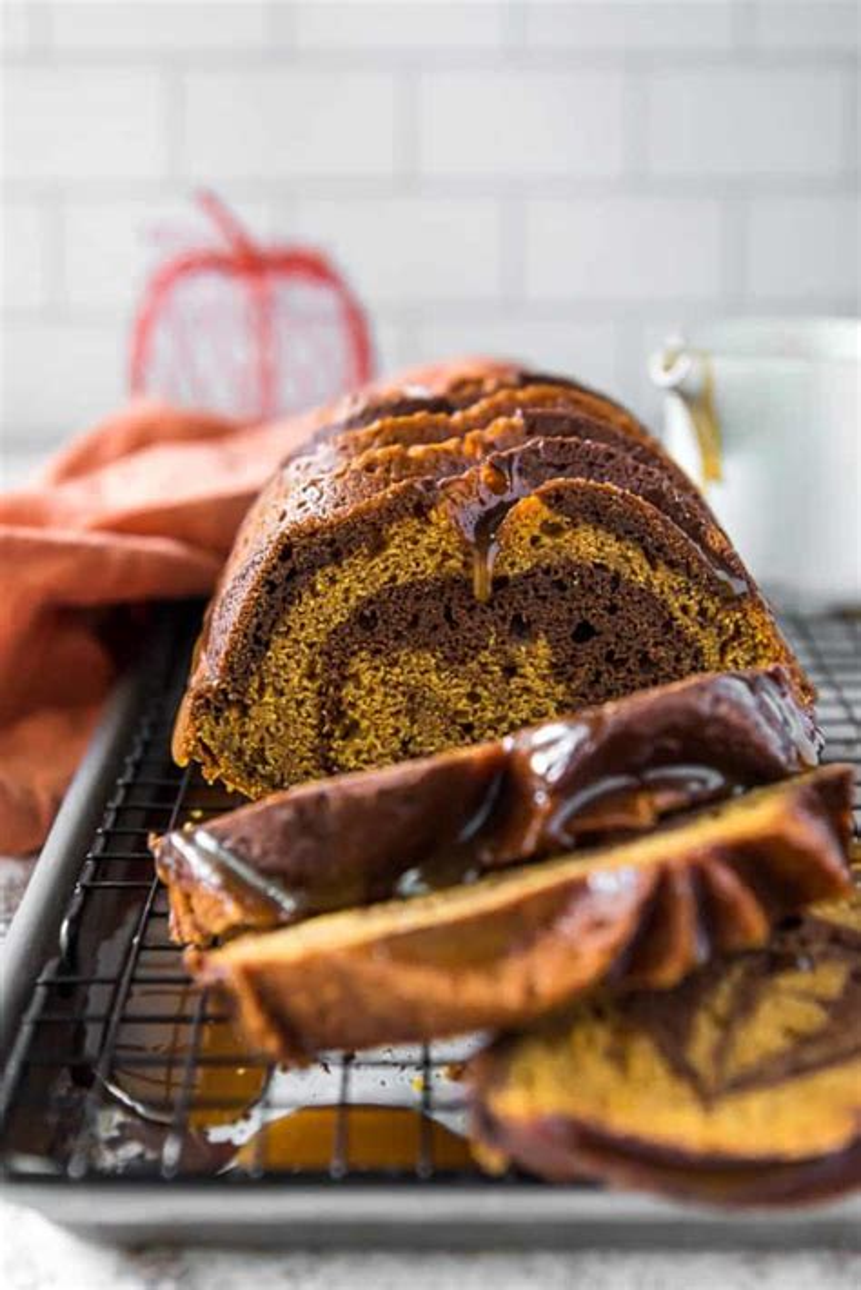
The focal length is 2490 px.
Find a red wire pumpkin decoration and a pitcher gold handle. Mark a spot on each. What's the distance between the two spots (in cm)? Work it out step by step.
Red wire pumpkin decoration: at (249, 327), depth ≈ 107.6 cm
Pitcher gold handle: at (694, 400), depth ≈ 70.6 cm
Offset in the image plane ≈ 16.7 cm
Depth offset = 107.6 - 70.6 = 37.0 cm
Total distance = sqrt(offset in the image plane^2 + depth offset^2) = sqrt(16.7^2 + 37.0^2) = 40.6 cm
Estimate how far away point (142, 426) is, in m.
0.817
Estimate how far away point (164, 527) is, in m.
0.721
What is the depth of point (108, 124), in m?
1.073
